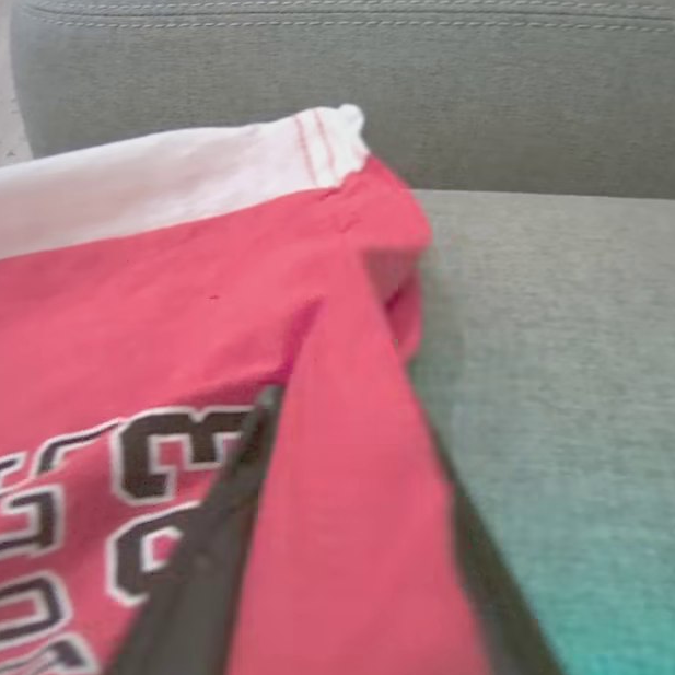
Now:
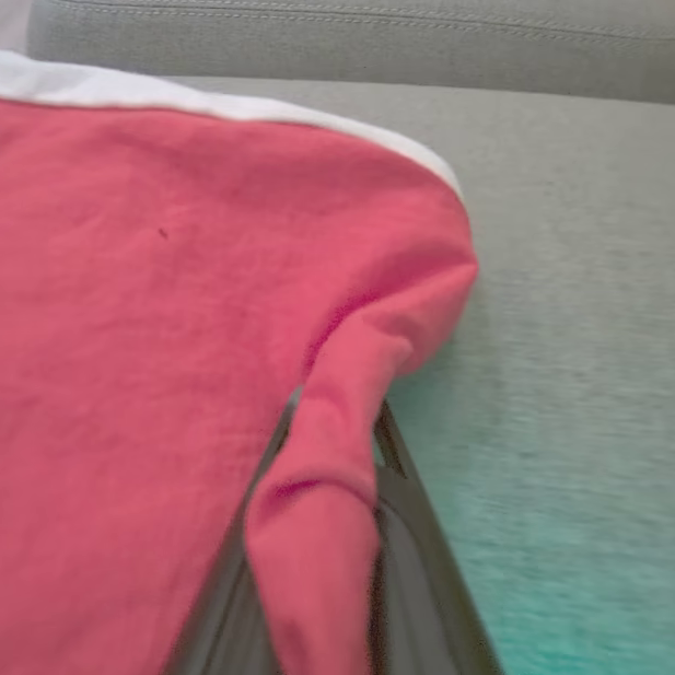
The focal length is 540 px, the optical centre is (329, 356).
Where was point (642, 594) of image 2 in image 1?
out of view
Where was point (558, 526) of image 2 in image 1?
out of view
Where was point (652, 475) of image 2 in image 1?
out of view
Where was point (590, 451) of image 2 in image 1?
out of view
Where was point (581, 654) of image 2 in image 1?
out of view
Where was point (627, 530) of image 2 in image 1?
out of view
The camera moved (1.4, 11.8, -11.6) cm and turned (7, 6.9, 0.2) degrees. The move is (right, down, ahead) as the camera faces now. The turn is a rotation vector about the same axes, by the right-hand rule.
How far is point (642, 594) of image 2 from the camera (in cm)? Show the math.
In image 1: out of view, so can't triangulate
Depth by eye ≈ 10.1 cm
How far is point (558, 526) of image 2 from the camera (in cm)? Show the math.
In image 1: out of view, so can't triangulate
Depth by eye ≈ 10.8 cm
